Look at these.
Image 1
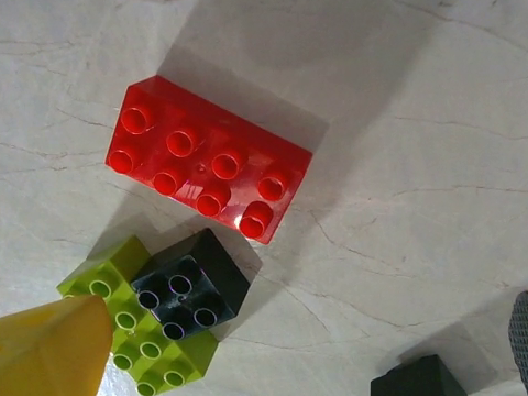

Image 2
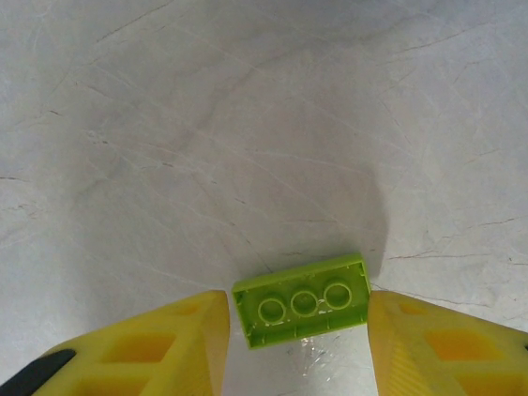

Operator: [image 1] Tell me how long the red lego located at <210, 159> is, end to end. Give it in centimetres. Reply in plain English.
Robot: The longest measurement of the red lego located at <210, 159> is around 6.2 cm.
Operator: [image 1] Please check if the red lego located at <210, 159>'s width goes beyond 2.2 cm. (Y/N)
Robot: Y
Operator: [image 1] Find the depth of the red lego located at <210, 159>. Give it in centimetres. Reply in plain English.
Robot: The camera is separated from the red lego located at <210, 159> by 14.2 cm.
